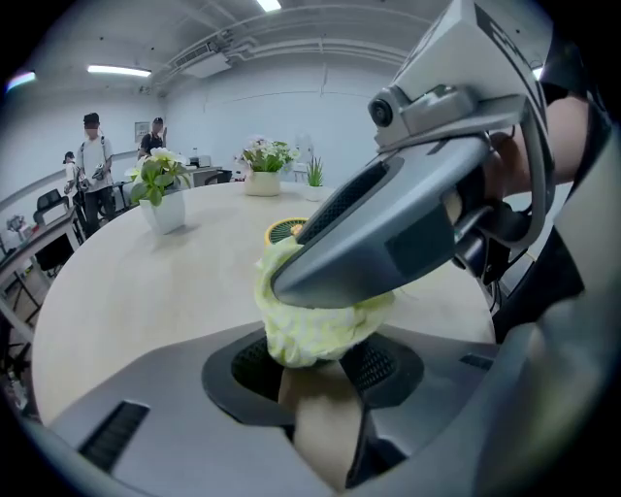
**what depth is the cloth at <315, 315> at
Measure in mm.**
81 mm

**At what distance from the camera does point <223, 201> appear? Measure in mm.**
388 mm

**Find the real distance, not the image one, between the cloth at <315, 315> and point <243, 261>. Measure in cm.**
13.2 cm

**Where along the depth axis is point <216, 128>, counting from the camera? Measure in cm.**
235.2 cm

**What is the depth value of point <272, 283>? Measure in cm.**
9.1 cm

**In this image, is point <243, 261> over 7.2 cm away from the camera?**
Yes

